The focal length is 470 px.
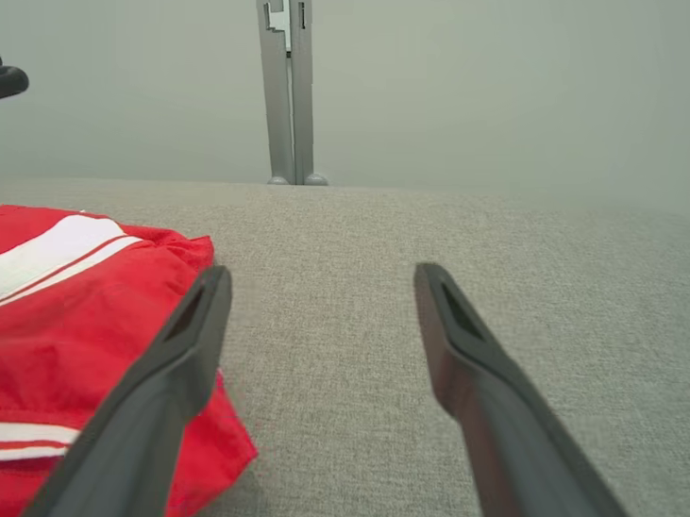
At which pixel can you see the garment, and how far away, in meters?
[14, 347], 0.186 meters

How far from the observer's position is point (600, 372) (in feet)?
0.851

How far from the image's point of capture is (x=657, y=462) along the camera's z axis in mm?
219

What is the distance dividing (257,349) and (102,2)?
22.96 inches

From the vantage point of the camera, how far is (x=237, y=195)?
15.93 inches

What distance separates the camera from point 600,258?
34.8 centimetres

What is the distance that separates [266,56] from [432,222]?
390 millimetres

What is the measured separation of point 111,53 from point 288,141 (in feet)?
0.909

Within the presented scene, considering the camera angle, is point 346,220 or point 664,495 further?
point 346,220

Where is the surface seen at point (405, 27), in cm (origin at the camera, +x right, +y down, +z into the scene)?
(7.8, -29.9, 60.0)

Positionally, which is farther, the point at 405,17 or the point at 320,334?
the point at 405,17

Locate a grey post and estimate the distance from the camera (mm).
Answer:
(287, 44), 619 mm

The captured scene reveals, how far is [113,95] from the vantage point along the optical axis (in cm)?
64.8

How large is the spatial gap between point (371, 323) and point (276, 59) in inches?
18.98

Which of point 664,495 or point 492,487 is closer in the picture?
point 492,487

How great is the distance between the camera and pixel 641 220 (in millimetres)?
400

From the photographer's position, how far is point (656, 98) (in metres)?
0.633

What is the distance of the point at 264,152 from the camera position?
2.285 ft

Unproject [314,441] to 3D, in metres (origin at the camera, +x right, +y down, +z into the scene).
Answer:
(-0.014, 0.083, 0.213)
